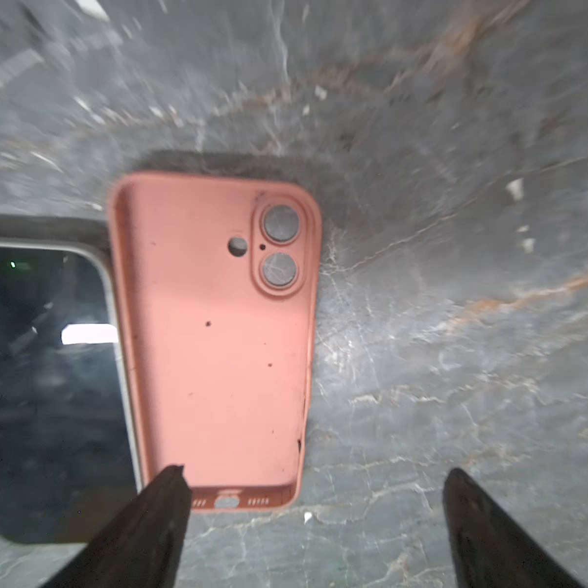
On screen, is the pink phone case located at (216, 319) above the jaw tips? Yes.
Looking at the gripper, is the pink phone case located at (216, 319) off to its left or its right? left
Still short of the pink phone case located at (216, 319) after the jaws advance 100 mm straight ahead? No.
